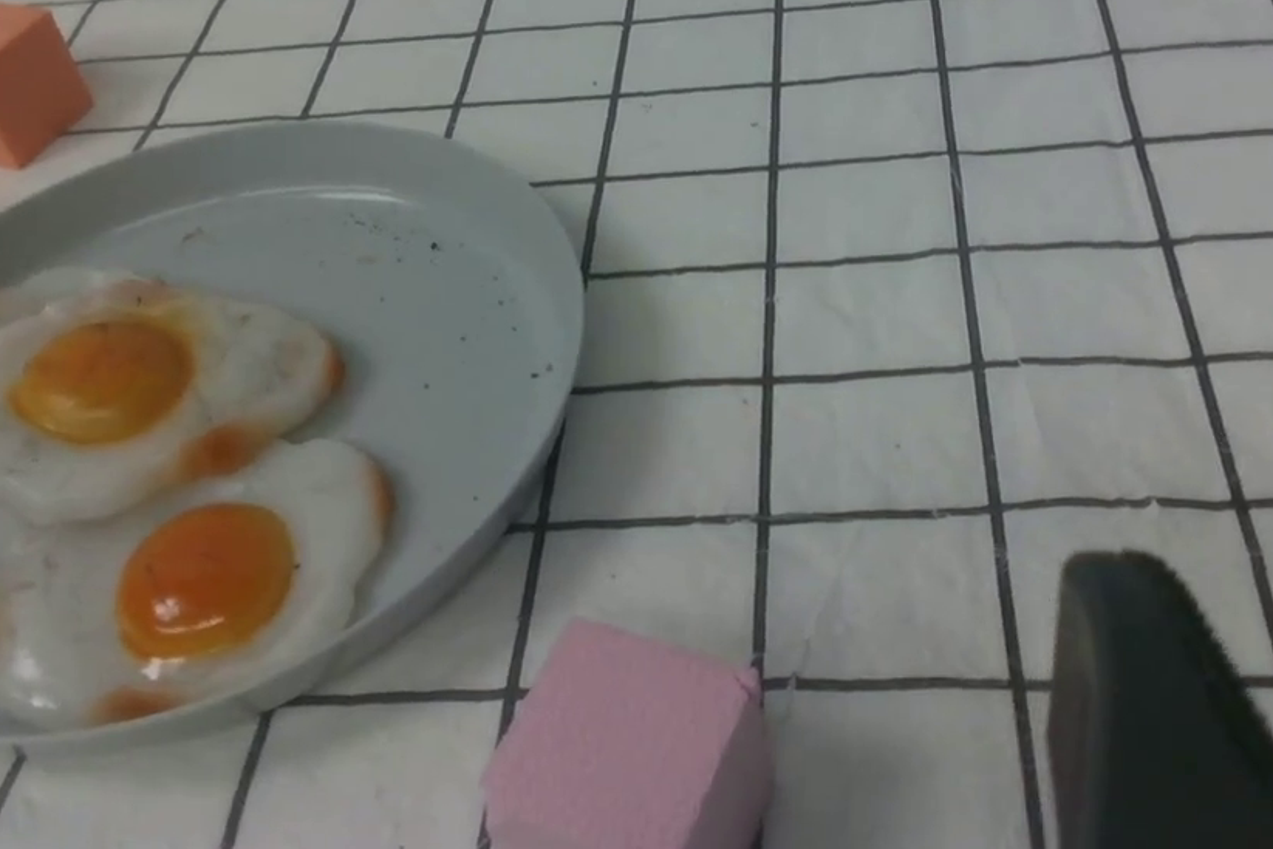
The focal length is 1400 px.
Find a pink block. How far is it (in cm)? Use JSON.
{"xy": [625, 743], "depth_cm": 21.8}
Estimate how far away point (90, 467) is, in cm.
30.0
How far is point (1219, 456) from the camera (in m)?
0.287
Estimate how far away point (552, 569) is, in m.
0.287
